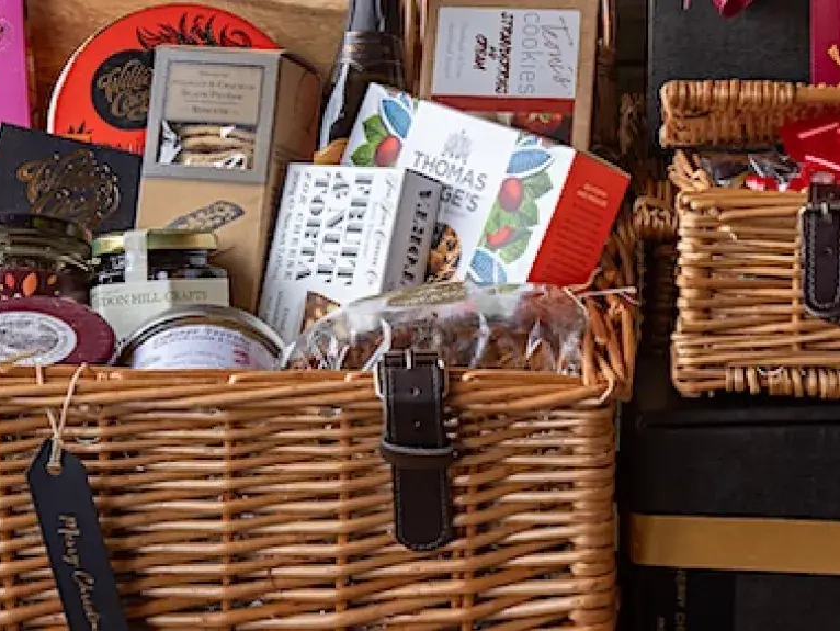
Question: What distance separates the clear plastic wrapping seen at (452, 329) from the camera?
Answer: 82.4 cm

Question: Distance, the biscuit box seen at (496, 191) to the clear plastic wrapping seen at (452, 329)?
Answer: 12.1 cm

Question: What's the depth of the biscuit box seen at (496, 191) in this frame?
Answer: 91.9 cm

